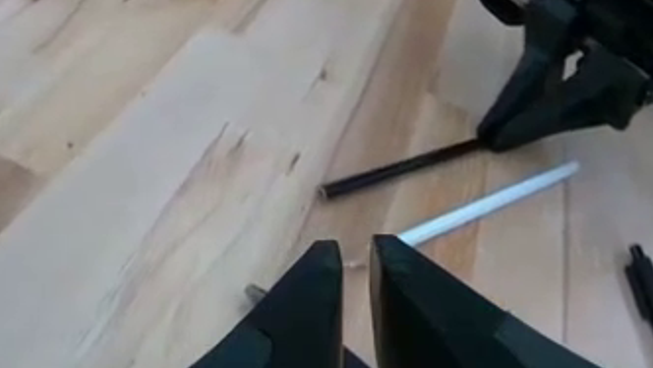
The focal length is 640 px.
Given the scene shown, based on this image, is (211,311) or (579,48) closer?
(211,311)

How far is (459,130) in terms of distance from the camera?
1.198 ft

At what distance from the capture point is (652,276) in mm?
318

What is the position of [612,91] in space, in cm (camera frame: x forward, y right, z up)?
(34.0, 15.0, 4.9)

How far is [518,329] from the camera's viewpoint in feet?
0.239

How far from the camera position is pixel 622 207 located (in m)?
0.366

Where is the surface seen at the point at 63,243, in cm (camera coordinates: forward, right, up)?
(23.1, -9.7, -2.2)

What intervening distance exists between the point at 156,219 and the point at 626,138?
0.315 metres

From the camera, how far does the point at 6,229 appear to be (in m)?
0.227

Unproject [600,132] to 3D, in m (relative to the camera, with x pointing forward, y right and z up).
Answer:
(0.416, 0.176, 0.033)

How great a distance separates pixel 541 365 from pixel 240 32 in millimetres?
323

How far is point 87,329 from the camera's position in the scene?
21.2cm

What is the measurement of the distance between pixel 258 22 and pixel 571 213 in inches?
8.12

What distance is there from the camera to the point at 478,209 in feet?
1.045

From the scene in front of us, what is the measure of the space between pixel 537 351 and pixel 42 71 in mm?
277

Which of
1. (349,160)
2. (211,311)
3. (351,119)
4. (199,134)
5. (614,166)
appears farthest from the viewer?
(614,166)

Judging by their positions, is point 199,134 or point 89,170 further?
point 199,134

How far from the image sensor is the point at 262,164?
0.295 meters

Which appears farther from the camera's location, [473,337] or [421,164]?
[421,164]

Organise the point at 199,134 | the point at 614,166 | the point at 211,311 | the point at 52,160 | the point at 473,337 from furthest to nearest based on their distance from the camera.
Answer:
the point at 614,166
the point at 199,134
the point at 52,160
the point at 211,311
the point at 473,337

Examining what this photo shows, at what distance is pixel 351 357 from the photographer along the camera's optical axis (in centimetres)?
23.0

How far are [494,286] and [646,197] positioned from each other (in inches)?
5.85

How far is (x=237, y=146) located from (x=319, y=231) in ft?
0.189
